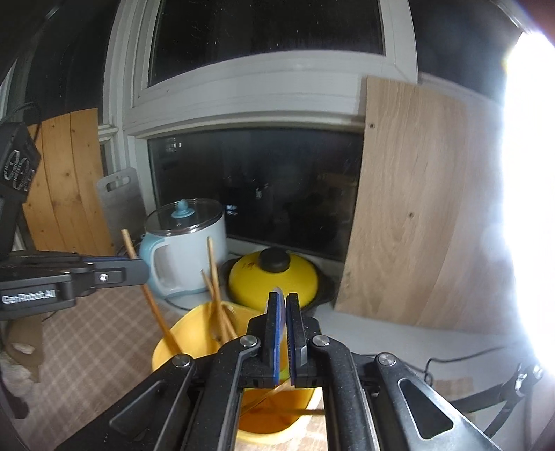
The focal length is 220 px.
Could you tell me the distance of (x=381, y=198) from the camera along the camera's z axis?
0.295 metres

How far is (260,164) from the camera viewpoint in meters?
0.461

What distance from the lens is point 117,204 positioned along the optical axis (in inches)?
20.14

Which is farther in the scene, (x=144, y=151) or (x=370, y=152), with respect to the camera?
(x=144, y=151)

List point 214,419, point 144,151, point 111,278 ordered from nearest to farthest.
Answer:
point 214,419, point 111,278, point 144,151

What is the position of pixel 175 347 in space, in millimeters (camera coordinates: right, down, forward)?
(-97, 113, 163)

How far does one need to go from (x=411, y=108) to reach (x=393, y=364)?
327 millimetres

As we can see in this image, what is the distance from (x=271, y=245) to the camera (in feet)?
1.762

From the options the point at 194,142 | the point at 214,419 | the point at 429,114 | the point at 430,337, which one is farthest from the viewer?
the point at 194,142

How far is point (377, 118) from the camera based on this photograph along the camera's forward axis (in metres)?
0.264

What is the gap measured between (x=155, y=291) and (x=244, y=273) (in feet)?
0.617

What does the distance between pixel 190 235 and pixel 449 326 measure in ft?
1.753

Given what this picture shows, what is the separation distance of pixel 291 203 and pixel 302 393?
387 mm

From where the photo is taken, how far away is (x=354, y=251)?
1.095 feet

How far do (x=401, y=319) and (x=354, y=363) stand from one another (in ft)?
1.192

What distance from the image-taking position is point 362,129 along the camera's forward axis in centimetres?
32.9

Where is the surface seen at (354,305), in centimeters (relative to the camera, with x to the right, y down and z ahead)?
(14.4, 14.7, 36.0)

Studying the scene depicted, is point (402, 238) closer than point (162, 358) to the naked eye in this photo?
No

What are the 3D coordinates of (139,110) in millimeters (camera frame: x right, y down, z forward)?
(-377, -327, 443)

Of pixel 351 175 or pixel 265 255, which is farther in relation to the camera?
pixel 351 175

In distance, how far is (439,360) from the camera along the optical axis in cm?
24.0

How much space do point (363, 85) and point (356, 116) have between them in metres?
0.056

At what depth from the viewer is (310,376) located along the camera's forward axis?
0.204 ft
